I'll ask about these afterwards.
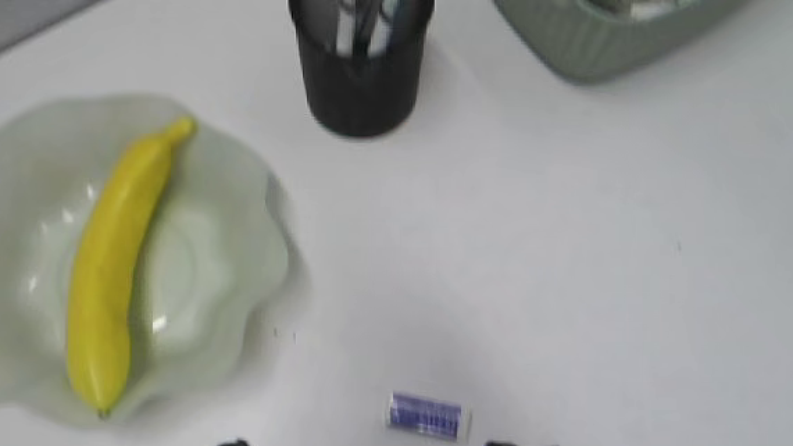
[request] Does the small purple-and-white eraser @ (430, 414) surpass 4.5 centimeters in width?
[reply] No.
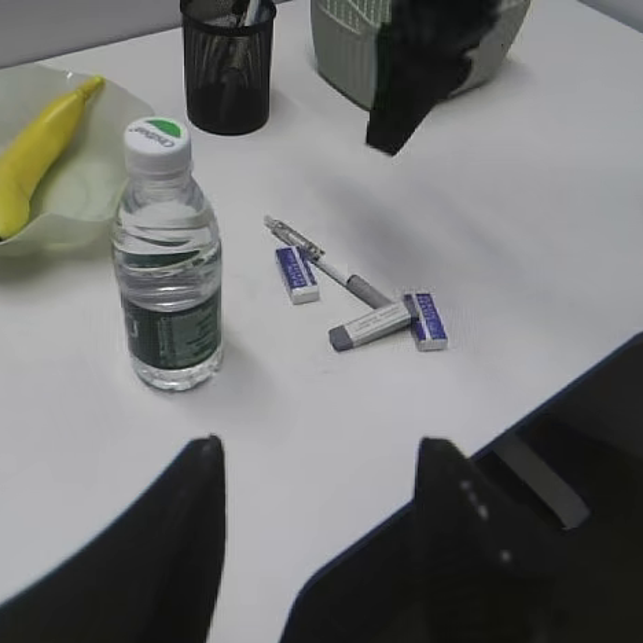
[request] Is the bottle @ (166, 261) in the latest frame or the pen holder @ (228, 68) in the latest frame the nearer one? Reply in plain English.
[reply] Comparing the bottle @ (166, 261) in the latest frame with the pen holder @ (228, 68) in the latest frame, the nearer to the camera is the bottle.
